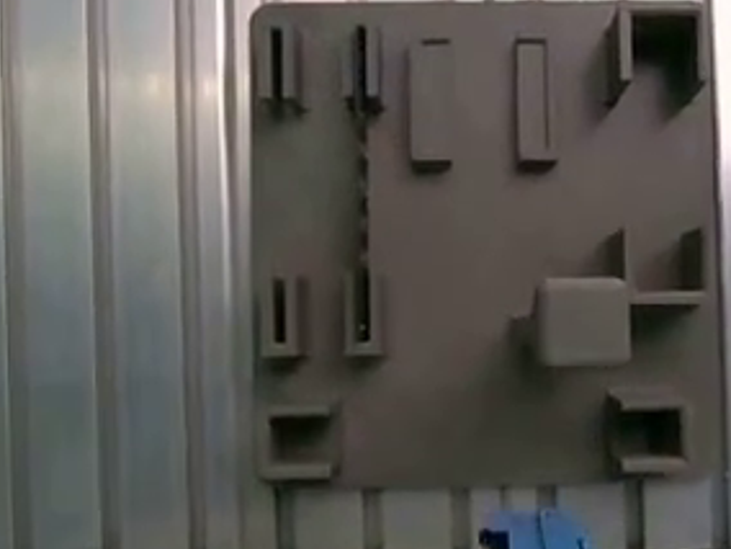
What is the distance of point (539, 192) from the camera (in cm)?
44.9

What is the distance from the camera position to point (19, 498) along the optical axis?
471mm

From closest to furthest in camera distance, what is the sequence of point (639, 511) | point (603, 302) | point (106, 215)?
1. point (603, 302)
2. point (639, 511)
3. point (106, 215)

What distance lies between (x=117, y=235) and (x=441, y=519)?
0.193 metres

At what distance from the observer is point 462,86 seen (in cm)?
45.5

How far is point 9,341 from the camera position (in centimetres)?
47.7

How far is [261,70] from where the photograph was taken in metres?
0.449

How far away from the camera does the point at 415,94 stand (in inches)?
17.73

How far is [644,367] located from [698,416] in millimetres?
33

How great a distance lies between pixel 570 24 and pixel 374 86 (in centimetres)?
9.3

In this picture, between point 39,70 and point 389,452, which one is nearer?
point 389,452

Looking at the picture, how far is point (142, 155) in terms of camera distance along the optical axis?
0.477m

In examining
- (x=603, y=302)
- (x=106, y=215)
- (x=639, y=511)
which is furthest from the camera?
(x=106, y=215)

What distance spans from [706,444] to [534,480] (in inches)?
3.12

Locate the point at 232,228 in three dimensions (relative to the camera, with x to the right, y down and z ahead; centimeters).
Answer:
(-5.8, -2.0, 47.0)

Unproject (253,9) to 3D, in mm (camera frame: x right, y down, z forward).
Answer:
(-49, -119, 477)

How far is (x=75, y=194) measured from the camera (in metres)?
0.479

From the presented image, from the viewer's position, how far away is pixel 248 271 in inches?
18.42

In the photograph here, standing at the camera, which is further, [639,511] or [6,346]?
[6,346]

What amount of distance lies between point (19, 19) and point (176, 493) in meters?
0.225

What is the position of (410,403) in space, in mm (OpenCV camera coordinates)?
(21, 57, 450)

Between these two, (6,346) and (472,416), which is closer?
(472,416)

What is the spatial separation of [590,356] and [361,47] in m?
0.192
